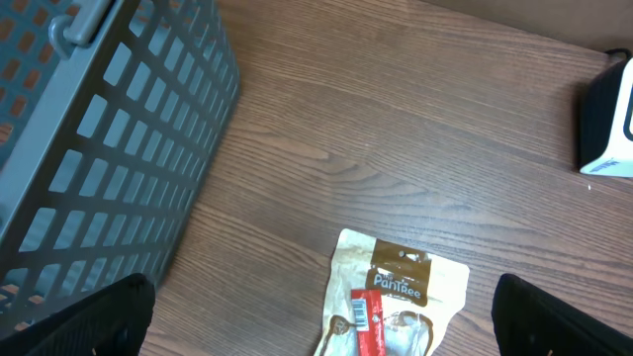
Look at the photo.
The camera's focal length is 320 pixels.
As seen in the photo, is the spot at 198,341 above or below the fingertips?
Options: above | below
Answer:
below
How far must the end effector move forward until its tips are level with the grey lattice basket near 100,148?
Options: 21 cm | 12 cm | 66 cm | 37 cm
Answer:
12 cm
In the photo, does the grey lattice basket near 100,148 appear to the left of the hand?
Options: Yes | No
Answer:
Yes
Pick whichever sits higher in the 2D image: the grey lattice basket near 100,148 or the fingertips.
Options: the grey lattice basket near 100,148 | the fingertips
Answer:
the grey lattice basket near 100,148
